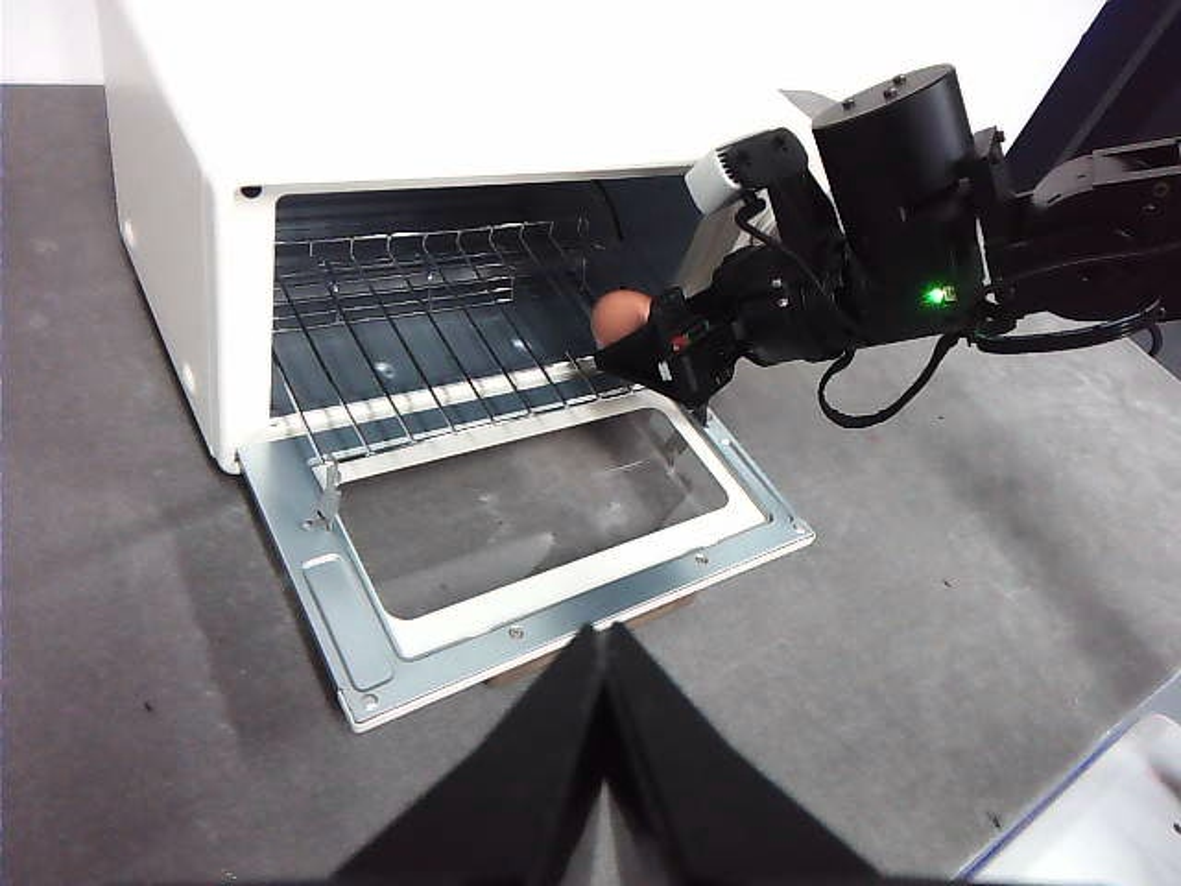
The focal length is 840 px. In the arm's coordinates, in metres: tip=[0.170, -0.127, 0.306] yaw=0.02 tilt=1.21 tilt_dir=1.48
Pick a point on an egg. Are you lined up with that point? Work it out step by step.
Egg: pixel (622, 314)
Spot straight below the gripper: below the picture
Error right in the picture ≈ 0.059 m
Error up in the picture ≈ 0.362 m
Picture right, in the arm's axes = (cos(yaw), sin(yaw)) = (cos(0.02), sin(0.02)) = (1.000, 0.020)
Picture up, in the arm's axes = (-sin(yaw), cos(yaw)) = (-0.020, 1.000)
Move = error right * picture right + error up * picture up = 0.059 * (1.000, 0.020) + 0.362 * (-0.020, 1.000) = (0.052, 0.363) m
Target = tip + move = (0.170, -0.127) + (0.052, 0.363) = (0.222, 0.236) m
Distance to move = sqrt(0.052^2 + 0.363^2) = 0.367 m
Lined up (within 0.02 m)? 0.367 >= 0.02, so no
